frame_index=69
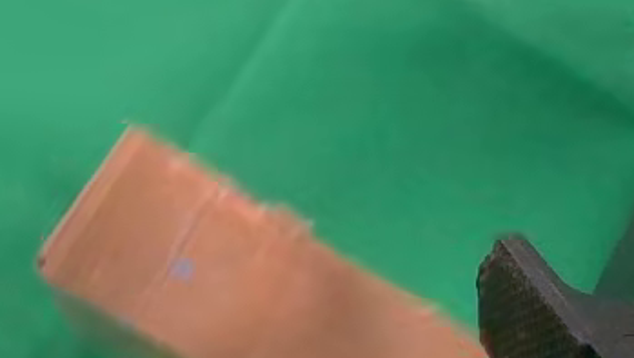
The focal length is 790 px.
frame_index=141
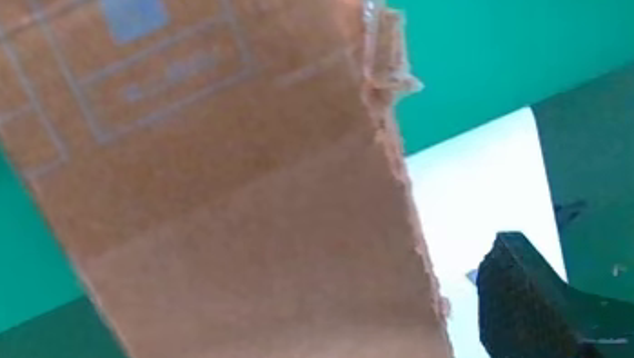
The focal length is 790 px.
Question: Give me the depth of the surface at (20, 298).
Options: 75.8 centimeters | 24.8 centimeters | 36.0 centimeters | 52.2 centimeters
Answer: 36.0 centimeters

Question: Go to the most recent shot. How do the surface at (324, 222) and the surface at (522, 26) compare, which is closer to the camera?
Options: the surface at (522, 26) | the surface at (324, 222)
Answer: the surface at (324, 222)

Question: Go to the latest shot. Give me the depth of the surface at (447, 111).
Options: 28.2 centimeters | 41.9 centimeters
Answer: 41.9 centimeters

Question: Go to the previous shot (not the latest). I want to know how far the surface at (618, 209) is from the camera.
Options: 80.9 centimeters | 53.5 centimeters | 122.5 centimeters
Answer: 53.5 centimeters

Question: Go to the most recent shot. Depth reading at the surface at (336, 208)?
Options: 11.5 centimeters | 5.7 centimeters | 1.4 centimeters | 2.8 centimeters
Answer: 11.5 centimeters

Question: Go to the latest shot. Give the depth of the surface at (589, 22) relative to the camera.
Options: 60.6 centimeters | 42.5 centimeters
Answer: 42.5 centimeters

